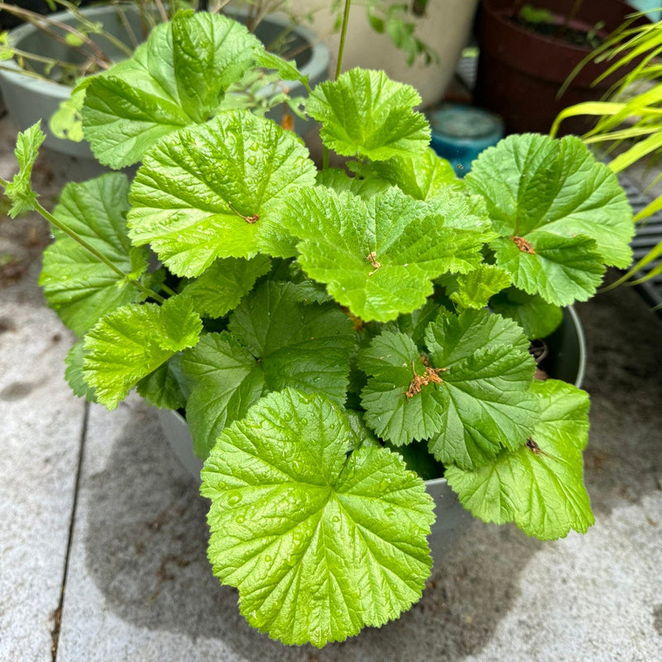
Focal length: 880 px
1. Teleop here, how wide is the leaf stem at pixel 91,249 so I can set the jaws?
Approximately 0.004m
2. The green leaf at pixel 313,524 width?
Approximately 0.140m
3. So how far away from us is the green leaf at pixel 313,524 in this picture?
Approximately 0.498m
